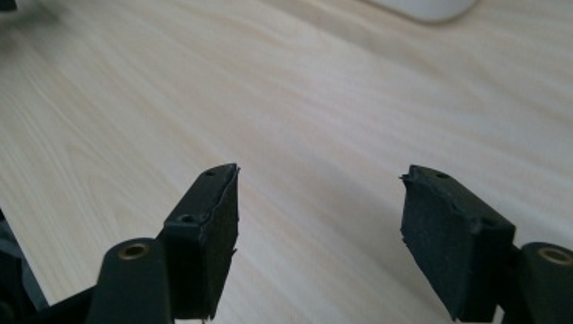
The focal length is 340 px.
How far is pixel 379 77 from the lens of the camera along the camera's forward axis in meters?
0.189

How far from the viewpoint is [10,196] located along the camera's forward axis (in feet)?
0.856

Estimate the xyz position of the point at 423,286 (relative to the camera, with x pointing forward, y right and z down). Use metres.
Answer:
(0.143, 0.059, 0.054)

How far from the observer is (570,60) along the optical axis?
15.7 cm

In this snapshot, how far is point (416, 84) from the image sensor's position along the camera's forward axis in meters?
0.180

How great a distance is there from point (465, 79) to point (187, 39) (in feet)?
0.650

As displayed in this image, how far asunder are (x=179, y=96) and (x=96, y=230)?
0.106 metres

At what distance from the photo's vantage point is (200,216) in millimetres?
74

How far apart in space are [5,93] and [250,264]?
1.050 feet

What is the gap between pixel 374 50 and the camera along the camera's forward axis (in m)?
0.197

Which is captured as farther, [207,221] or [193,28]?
[193,28]

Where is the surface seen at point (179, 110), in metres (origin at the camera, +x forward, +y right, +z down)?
(0.234, -0.074, -0.036)

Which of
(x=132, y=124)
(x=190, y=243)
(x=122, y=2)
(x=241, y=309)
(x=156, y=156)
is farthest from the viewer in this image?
(x=122, y=2)

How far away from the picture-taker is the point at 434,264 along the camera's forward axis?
0.273 ft

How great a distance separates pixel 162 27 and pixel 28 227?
0.184m

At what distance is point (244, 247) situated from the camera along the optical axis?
7.04 inches

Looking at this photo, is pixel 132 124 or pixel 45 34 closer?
pixel 132 124

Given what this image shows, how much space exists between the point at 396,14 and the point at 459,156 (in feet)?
0.321

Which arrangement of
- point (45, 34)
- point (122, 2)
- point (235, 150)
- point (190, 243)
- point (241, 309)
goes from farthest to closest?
point (45, 34) → point (122, 2) → point (235, 150) → point (241, 309) → point (190, 243)

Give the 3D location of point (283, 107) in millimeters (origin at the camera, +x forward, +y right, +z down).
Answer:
(204, -2, -33)

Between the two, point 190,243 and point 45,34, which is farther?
point 45,34

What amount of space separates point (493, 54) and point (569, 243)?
0.316 feet

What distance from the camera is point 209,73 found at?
0.780 feet
